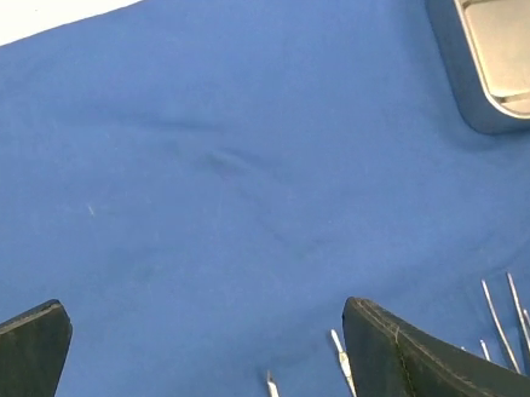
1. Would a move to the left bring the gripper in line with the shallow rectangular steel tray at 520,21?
No.
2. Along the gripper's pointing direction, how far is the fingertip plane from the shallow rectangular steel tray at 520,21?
31.3 centimetres.
